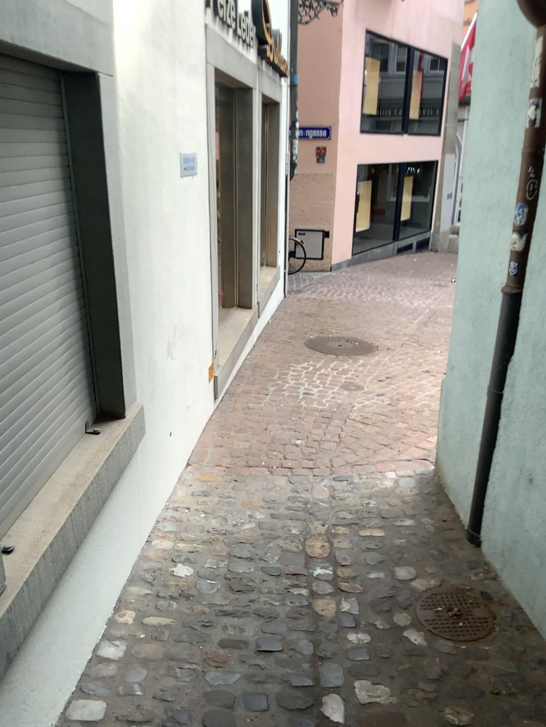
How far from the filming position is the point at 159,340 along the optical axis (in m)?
2.60

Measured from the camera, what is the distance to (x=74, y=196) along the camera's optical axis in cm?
188

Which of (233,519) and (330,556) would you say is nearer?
(330,556)

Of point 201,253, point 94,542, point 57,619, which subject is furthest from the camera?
point 201,253

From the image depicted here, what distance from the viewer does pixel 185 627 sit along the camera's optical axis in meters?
2.08

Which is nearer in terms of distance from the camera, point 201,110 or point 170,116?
point 170,116

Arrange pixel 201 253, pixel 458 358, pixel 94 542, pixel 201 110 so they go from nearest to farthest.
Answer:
pixel 94 542 < pixel 458 358 < pixel 201 110 < pixel 201 253

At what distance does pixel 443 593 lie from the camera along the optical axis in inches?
90.6

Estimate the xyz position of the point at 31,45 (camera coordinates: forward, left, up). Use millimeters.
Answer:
(1396, 555, 717)

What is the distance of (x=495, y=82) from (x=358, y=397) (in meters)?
2.55

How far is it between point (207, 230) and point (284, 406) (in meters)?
1.34

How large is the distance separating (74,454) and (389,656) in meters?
1.23

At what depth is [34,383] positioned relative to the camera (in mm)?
1659

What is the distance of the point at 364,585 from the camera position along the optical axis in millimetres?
2355

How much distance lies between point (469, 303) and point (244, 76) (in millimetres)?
2722

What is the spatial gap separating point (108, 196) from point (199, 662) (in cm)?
155

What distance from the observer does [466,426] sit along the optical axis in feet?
9.29

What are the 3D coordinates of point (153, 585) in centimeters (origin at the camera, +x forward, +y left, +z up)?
(229, 45, -87)

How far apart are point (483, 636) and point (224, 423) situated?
216cm

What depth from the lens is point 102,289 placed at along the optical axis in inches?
82.2

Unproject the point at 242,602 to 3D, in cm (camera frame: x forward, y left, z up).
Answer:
(223, 11, -91)

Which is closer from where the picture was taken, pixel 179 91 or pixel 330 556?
pixel 330 556

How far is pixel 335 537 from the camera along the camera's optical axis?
2.68 meters
